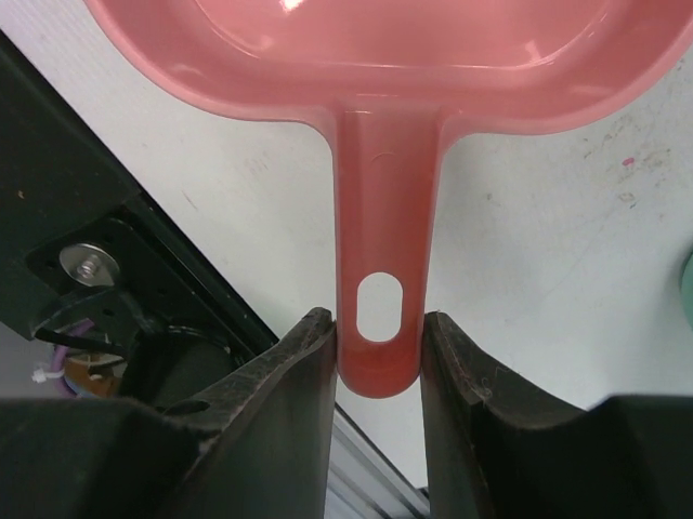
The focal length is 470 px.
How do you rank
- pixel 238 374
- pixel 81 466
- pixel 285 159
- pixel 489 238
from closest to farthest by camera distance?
1. pixel 81 466
2. pixel 238 374
3. pixel 285 159
4. pixel 489 238

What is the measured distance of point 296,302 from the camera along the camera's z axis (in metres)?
0.278

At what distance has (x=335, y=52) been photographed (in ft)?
0.399

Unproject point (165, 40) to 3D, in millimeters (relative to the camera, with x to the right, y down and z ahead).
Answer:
(-42, -51, 113)

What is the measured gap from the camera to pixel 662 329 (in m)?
0.277

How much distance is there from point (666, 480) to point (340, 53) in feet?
0.384

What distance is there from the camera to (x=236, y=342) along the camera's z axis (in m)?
0.284

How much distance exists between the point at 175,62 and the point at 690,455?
11.9 centimetres

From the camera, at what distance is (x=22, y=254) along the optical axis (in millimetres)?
265

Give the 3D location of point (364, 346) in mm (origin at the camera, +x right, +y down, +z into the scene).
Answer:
(5, 25, 134)

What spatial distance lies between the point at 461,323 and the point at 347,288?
17.3cm

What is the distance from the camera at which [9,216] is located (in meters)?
0.250

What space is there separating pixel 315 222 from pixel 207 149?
6.1 centimetres

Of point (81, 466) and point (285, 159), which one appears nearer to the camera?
point (81, 466)

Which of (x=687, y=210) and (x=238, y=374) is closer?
(x=238, y=374)

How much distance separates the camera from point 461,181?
0.729 ft

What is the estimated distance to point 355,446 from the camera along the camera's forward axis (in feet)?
1.258

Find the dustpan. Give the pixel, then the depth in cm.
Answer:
[397, 64], 12.1 cm
